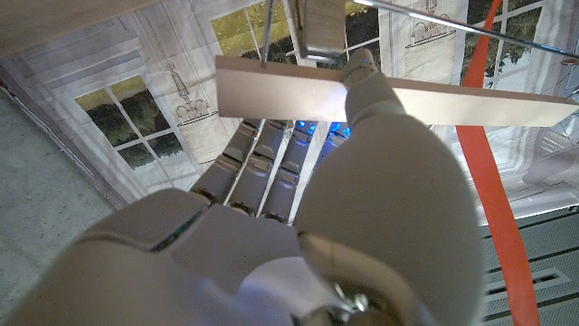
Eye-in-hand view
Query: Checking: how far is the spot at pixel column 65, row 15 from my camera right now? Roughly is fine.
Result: 12 inches
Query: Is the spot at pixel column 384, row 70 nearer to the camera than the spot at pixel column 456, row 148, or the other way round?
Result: The spot at pixel column 384, row 70
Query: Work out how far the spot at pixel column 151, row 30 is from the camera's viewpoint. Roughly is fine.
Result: 16 inches
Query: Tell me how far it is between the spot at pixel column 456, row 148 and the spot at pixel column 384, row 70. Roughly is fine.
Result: 13 inches
